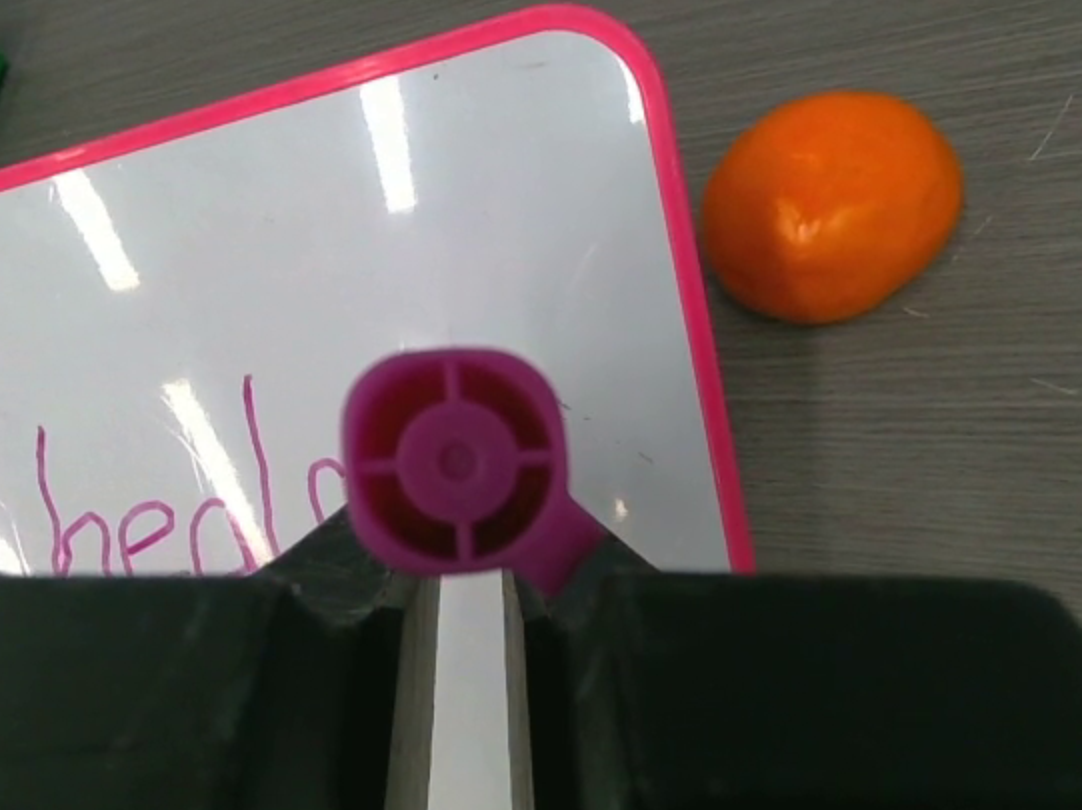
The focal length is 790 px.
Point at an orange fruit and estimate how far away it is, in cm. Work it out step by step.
Pixel: (833, 201)
Opposite edges: (762, 120), (895, 291)
Apparent size = sqrt((895 - 762)^2 + (291 - 120)^2) = 217 px
True size: about 7.2 cm
Distance from the camera = focal length * true size / apparent size = 790 * 7.2 / 217 = 26.2 cm
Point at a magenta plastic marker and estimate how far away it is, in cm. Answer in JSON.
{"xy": [455, 461], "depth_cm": 6.6}
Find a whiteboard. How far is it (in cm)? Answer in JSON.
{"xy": [113, 337], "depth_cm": 21.7}
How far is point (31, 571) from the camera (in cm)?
24.2
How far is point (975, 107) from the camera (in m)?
0.288
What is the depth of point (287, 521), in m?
0.221
